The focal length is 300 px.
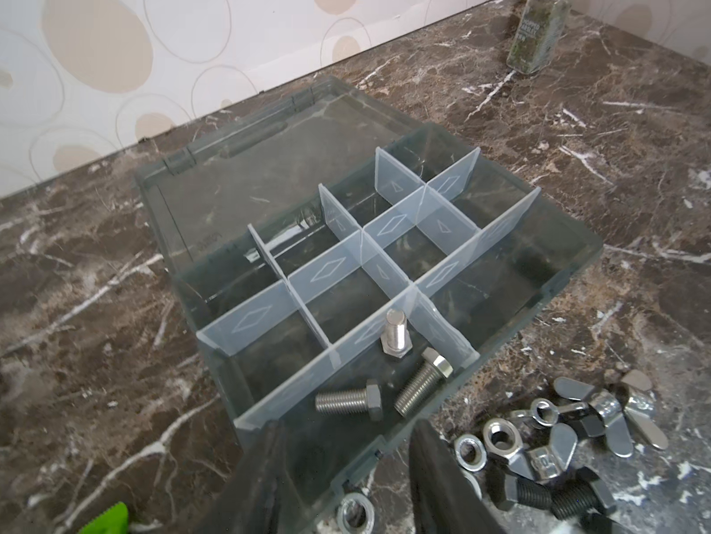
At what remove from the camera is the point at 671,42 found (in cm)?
50.6

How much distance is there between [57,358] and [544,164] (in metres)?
0.533

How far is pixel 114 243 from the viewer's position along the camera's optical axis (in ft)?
1.063

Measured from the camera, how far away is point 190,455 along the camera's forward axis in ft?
0.732

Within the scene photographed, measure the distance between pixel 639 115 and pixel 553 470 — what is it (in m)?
0.424

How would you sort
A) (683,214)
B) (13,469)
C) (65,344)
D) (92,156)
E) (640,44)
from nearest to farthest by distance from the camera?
(13,469)
(65,344)
(683,214)
(92,156)
(640,44)

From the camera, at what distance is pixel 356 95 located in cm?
43.0

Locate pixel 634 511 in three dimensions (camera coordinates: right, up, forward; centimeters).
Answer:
(18.1, -14.8, 20.0)

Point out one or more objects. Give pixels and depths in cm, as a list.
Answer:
- organizer box (562, 278): 22.7 cm

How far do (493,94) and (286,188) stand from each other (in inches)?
12.45

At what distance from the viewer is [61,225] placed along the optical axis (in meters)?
0.340

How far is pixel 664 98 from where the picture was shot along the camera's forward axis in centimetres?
40.2

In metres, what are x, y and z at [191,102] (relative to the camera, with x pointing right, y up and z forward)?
(-0.251, 0.236, 0.449)

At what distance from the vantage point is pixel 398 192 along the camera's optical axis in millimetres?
306

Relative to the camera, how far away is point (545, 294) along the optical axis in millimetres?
221

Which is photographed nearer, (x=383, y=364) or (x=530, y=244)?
(x=383, y=364)

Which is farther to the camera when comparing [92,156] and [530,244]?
[92,156]

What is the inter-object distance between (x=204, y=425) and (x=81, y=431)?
10.0cm
